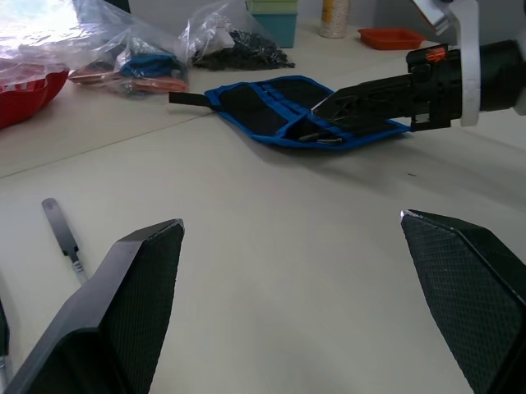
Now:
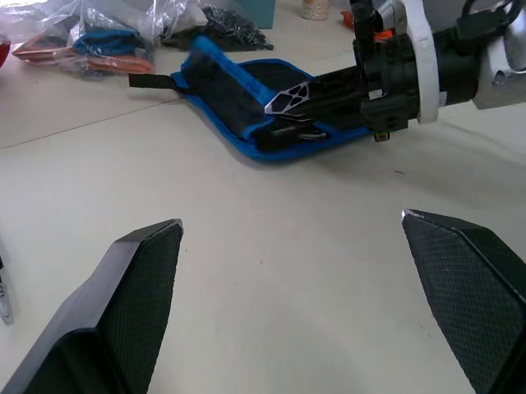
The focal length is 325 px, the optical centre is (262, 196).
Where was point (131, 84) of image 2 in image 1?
[170, 101]
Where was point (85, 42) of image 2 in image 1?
[130, 66]
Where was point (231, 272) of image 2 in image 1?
[263, 256]
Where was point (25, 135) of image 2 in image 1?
[84, 146]
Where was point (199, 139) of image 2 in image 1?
[231, 147]
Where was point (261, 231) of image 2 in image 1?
[288, 224]
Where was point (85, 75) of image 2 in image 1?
[129, 94]
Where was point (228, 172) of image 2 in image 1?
[257, 175]
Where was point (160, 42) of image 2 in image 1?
[192, 63]
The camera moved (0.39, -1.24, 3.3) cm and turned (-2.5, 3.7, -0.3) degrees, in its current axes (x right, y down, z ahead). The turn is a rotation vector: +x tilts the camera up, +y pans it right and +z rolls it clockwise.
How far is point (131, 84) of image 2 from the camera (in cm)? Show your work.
Match in image 1: (170, 101)
Lens distortion: small
With the camera's turn undone = (170, 101) rotated by (2.5, -3.7, 0.3) degrees = (146, 83)
Disparity in x = 146 - 131 = 15 px
Pixels from centre = 146 - 262 = -116 px
Depth = (focal length × move right - pixels from centre × move ahead) / disparity = (325 × 0.39 - (-116) × 3.3) / 15 = (126.75 - (-382.8)) / 15 = 509.55 / 15 = 34.0 cm
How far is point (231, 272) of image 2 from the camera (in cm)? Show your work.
Match in image 1: (263, 256)
Lens distortion: small
With the camera's turn undone = (263, 256) rotated by (2.5, -3.7, 0.3) degrees = (242, 241)
Disparity in y = 241 - 272 = -31 px
Pixels from centre = 241 - 196 = 45 px
Depth = (focal length × move down - pixels from centre × move ahead) / disparity = (325 × (-1.24) - 45 × 3.3) / (-31) = (-403 - 148.5) / (-31) = -551.5 / (-31) = 17.8 cm
